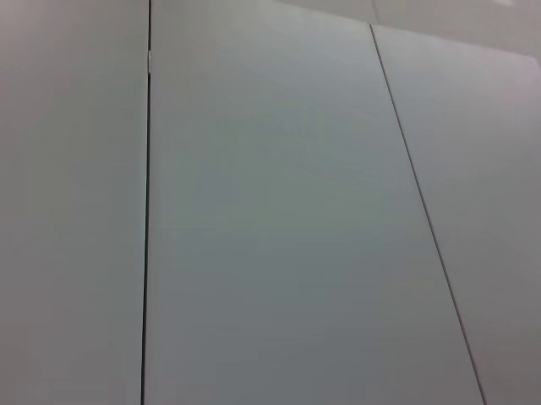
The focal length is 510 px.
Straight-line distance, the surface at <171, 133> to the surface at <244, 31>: 21.3 centimetres.
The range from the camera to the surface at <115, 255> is 49.8 centimetres.
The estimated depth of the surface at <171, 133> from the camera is 58.4 centimetres.
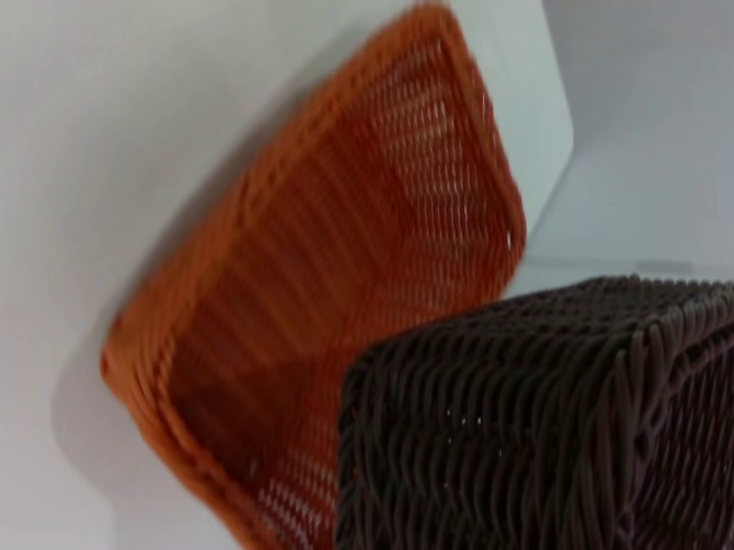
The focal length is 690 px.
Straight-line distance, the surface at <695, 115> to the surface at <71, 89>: 60.4 centimetres.
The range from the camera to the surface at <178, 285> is 27.3 centimetres.
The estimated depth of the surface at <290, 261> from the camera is 43.4 centimetres.
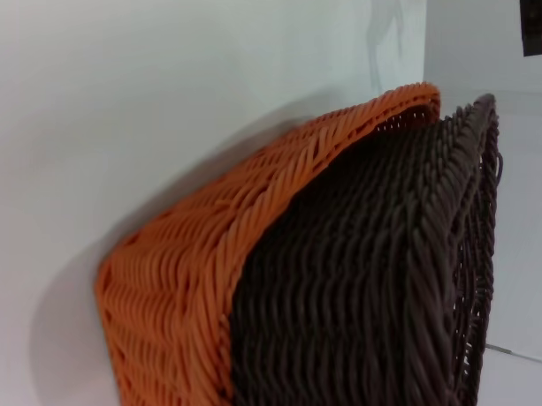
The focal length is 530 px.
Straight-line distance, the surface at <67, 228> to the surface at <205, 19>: 13.5 centimetres.
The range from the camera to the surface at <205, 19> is 29.2 centimetres.
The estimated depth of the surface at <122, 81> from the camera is 24.9 centimetres.
